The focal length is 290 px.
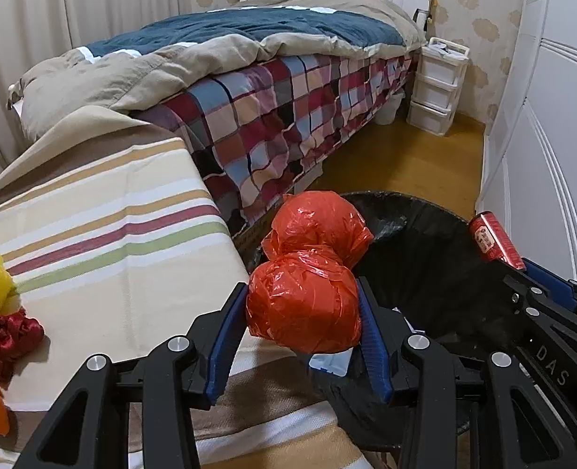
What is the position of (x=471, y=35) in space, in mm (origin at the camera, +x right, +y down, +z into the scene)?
(1160, -1245, 1224)

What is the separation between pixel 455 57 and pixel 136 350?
1784 mm

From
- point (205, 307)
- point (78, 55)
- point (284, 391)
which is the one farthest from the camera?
point (78, 55)

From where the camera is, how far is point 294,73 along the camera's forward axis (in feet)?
1.985

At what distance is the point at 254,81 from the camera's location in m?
0.519

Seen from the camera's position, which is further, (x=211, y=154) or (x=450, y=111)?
(x=450, y=111)

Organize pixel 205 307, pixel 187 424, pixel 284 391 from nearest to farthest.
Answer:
pixel 187 424, pixel 284 391, pixel 205 307

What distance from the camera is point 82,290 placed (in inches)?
6.00

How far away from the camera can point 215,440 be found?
102 mm

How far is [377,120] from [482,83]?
841 millimetres

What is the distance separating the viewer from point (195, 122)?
439 mm

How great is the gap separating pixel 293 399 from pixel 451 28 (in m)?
2.078

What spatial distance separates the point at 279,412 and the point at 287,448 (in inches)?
0.71

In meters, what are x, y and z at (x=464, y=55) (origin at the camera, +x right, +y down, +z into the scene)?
(1.041, -1.049, 1.224)

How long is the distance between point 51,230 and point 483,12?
7.036ft

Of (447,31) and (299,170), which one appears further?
(447,31)

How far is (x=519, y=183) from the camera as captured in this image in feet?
1.970

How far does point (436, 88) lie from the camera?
135.5cm

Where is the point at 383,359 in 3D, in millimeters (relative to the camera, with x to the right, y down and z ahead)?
(26, 35, 72)

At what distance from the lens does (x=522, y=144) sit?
25.27 inches

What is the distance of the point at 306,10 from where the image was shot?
1224 millimetres

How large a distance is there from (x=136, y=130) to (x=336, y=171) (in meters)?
1.086

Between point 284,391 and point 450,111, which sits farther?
point 450,111
